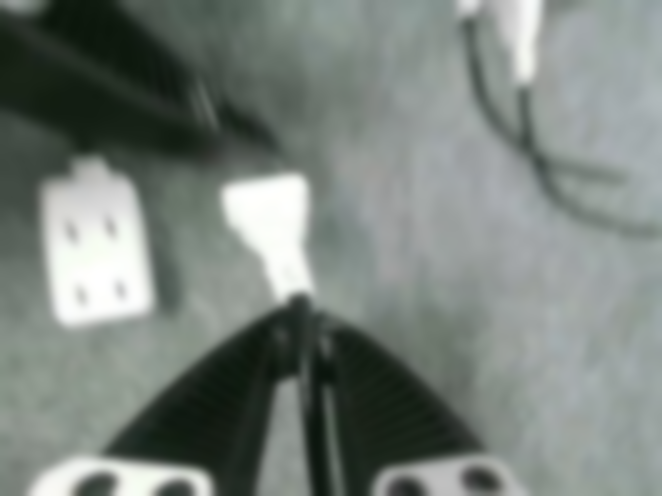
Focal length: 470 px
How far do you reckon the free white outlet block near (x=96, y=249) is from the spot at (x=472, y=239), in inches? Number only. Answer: 6.4
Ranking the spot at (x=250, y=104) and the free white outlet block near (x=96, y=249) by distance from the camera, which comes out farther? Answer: spot at (x=250, y=104)
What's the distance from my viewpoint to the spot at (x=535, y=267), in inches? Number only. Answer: 9.3
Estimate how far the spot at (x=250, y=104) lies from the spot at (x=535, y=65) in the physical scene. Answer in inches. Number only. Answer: 5.6
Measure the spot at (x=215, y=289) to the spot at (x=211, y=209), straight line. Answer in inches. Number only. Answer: 1.3
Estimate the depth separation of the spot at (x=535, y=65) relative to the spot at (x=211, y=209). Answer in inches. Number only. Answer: 1.5
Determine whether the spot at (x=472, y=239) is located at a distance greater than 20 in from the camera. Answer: No.
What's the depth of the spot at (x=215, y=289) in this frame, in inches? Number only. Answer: 7.7
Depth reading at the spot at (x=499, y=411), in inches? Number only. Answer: 9.1
